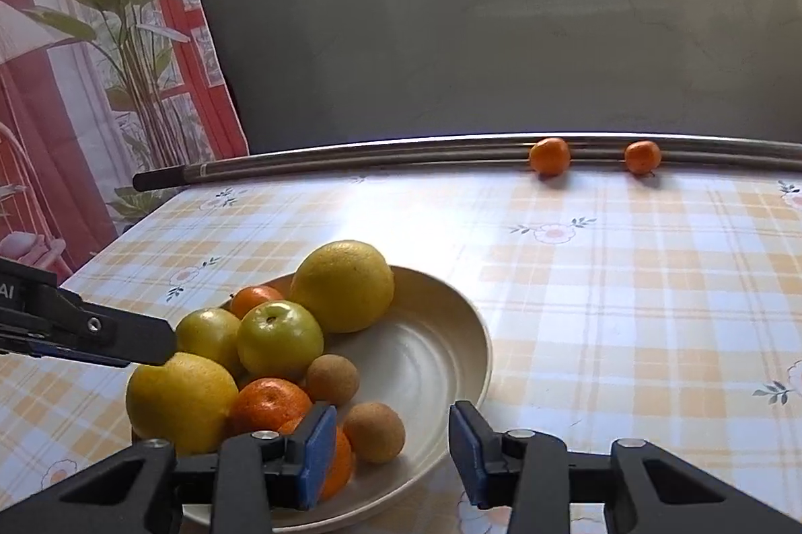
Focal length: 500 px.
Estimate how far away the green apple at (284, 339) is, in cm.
26.7
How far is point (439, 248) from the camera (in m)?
0.37
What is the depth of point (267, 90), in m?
1.63
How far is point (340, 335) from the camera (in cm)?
30.2
